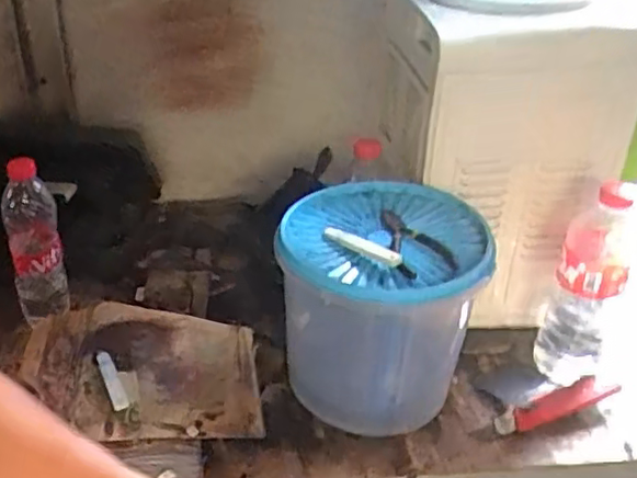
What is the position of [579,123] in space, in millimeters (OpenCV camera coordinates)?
(250, -115, 742)

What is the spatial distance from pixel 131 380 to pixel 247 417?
12.2 cm

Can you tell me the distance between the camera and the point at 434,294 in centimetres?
62.4

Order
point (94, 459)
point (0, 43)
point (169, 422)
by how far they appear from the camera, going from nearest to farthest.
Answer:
point (94, 459)
point (169, 422)
point (0, 43)

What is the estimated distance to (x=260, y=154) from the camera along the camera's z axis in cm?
116.1

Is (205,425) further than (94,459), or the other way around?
(205,425)

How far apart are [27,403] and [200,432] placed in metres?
0.261

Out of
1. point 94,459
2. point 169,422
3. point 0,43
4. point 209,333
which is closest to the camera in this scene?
point 94,459

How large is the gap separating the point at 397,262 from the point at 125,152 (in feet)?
1.608

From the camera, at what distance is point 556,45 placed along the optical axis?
681mm

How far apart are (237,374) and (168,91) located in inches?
21.99

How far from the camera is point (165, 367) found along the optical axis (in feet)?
2.254

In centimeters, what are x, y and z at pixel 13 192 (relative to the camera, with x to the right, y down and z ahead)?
(-34.5, -5.3, 73.0)

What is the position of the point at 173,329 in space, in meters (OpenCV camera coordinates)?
(-0.157, 0.098, 0.728)

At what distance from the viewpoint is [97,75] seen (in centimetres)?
106.0

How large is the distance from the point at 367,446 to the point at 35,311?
0.424 meters

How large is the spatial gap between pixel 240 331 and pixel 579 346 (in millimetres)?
361

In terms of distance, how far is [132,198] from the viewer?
100.5 centimetres

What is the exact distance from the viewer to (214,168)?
3.974 ft

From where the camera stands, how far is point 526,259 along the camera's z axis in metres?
0.855

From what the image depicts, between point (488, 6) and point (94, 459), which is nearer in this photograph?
point (94, 459)

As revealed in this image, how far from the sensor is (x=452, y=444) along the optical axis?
72.2 cm

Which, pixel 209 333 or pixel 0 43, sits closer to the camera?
pixel 209 333
